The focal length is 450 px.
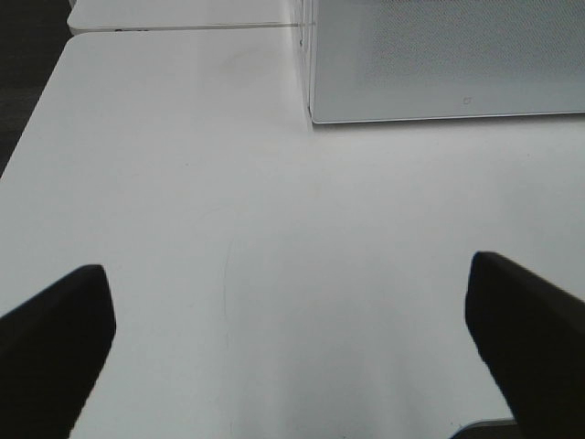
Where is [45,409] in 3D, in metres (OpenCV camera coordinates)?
(-0.049, 0.042, 0.091)

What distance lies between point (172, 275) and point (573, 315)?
13.99 inches

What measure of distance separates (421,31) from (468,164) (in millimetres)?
147

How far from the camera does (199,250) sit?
0.419 meters

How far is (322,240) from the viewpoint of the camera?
424 mm

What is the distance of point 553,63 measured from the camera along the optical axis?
0.470 m

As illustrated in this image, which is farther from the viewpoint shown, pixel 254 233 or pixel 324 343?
pixel 254 233

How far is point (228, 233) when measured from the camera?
431 mm

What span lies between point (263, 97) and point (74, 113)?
0.231 m

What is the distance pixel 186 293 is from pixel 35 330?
0.309 m

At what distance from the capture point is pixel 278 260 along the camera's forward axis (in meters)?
0.410

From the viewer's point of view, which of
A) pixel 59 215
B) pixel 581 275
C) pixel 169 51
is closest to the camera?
pixel 581 275

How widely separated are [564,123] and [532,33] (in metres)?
0.134

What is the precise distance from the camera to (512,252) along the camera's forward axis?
1.343 feet

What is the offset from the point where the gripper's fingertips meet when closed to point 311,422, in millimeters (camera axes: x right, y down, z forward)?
(14, 125, 199)

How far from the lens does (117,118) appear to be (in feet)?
1.797

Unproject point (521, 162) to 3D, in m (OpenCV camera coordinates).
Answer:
(0.245, -0.039, 0.483)

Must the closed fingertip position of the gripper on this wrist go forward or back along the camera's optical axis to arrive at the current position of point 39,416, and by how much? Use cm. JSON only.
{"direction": "back", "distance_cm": 3.2}

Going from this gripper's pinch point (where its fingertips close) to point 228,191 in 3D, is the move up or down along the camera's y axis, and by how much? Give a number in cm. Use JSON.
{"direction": "up", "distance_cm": 4.0}

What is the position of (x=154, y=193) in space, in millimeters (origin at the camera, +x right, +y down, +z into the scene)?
(-140, -6, 466)

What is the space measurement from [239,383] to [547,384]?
11.11 inches

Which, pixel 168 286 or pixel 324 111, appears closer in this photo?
pixel 168 286

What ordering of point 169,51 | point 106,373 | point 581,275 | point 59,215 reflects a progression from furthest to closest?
point 169,51 > point 59,215 > point 581,275 > point 106,373

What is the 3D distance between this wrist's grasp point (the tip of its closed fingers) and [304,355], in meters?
0.248

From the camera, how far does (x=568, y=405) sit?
0.275 ft

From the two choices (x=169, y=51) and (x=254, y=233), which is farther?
(x=169, y=51)

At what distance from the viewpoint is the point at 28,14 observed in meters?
2.000
